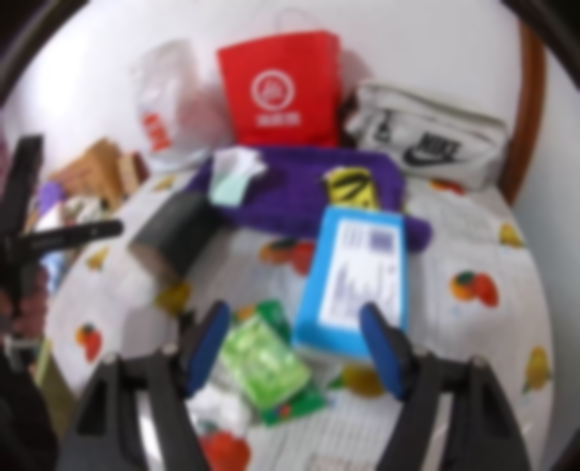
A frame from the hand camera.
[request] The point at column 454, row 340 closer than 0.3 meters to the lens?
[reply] Yes.
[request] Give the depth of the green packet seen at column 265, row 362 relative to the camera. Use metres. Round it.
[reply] 0.16 meters.
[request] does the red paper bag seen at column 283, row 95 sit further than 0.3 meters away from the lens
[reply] Yes.
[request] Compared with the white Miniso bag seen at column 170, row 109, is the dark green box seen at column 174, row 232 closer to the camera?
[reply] Yes.
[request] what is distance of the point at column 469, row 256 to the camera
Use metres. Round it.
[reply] Approximately 0.24 meters.
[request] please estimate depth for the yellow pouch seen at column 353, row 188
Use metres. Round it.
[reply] 0.32 meters from the camera.
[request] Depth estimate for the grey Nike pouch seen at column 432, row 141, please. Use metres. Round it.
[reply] The depth is 0.32 meters.
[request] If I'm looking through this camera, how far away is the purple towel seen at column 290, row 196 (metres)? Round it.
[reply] It's 0.36 meters away.
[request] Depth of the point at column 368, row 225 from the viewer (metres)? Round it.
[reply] 0.22 meters or so.
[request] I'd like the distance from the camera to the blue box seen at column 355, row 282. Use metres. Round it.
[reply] About 0.18 meters from the camera.
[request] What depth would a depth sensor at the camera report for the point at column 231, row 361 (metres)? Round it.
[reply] The camera is 0.17 meters from the point at column 231, row 361.
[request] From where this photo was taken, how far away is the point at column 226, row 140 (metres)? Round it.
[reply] Depth: 0.47 meters.
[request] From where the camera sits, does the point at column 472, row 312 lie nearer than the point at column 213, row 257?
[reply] Yes.
